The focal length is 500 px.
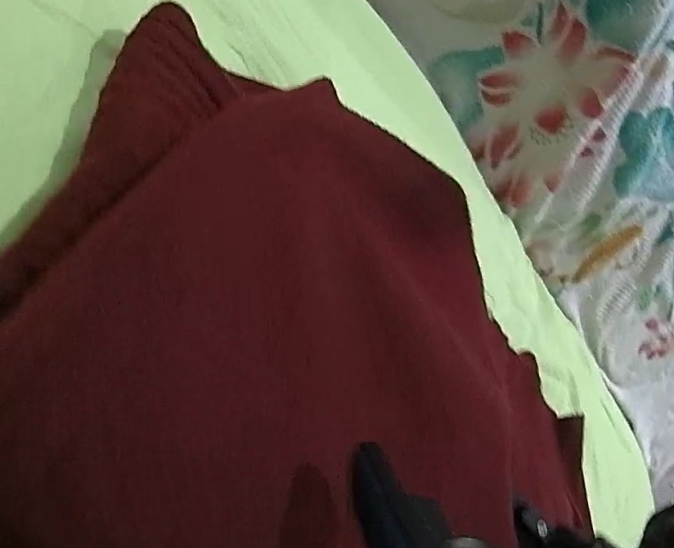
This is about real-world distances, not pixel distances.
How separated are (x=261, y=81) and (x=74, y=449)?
0.218m

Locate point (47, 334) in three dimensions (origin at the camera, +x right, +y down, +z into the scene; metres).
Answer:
(-0.057, 0.011, 0.088)

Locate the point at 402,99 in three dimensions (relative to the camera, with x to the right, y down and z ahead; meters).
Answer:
(0.059, -0.145, 0.404)

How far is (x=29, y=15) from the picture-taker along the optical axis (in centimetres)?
14.0

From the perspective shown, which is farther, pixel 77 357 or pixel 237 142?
pixel 237 142

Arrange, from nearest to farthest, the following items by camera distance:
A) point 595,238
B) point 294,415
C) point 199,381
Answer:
point 199,381
point 294,415
point 595,238

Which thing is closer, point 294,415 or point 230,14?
point 294,415

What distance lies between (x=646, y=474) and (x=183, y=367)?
3.391 ft

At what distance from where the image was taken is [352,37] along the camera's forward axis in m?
0.368

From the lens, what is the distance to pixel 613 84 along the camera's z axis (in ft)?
1.469

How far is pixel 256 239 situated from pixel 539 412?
33.1 centimetres

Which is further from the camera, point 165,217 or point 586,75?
point 586,75

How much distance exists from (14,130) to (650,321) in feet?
2.685

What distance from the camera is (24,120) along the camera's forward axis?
0.407 feet

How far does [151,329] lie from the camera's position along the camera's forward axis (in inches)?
4.28

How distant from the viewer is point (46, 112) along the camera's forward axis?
13.2 centimetres

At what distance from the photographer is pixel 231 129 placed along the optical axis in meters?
0.164

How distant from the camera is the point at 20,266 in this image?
0.093 meters

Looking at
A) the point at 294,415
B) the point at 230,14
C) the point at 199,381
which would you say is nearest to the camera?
the point at 199,381

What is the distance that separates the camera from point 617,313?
658mm

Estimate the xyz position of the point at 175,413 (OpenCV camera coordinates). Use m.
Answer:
(-0.036, 0.031, 0.106)

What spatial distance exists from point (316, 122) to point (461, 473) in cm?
15.2

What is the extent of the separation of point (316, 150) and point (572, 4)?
0.384 metres
